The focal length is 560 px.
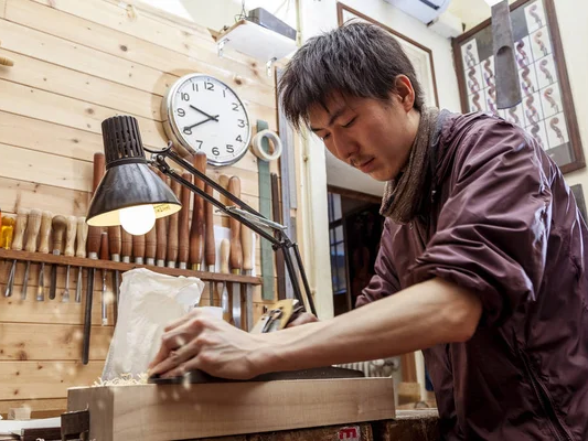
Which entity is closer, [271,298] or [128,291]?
[128,291]

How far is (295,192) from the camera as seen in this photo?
10.5 ft

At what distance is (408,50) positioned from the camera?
409cm

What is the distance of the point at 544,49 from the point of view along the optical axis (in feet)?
11.8

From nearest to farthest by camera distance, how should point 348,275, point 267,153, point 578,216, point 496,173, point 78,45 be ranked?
point 496,173, point 578,216, point 78,45, point 267,153, point 348,275

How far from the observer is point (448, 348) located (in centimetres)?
122

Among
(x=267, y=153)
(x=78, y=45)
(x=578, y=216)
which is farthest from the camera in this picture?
(x=267, y=153)

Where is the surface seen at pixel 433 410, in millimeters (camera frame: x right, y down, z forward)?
(358, 490, 1439)

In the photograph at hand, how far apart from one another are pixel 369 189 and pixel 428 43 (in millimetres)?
1207

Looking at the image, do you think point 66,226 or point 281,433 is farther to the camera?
point 66,226

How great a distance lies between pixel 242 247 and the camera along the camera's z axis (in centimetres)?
282

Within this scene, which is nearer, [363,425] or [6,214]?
[363,425]

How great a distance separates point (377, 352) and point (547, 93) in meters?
3.25

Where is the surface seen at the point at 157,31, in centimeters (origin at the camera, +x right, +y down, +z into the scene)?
(-70, -97, 288)

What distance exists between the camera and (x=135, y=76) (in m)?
2.74

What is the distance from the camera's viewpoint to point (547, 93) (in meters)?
3.54

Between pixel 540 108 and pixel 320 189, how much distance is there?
5.05ft

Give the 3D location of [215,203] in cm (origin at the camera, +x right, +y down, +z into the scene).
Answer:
(-25, -5, 179)

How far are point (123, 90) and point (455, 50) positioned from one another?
9.07 ft

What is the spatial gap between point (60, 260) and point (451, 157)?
1672mm

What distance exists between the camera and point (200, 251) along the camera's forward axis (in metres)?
2.62

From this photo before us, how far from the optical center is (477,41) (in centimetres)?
417

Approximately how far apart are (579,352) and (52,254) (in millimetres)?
1898
